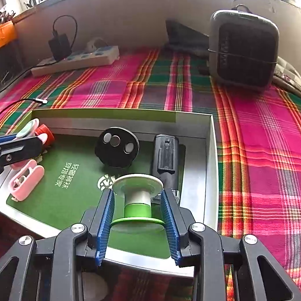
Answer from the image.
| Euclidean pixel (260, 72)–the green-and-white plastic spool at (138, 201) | 27.1 centimeters |
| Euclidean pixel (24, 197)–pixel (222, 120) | 25.7 centimeters |
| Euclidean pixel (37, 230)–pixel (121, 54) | 42.9 centimeters |
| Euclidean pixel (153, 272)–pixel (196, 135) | 14.4 centimeters |
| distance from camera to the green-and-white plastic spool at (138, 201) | 10.4 centimeters |
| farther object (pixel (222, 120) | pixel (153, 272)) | pixel (222, 120) |
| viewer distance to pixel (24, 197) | 15.1 centimeters |
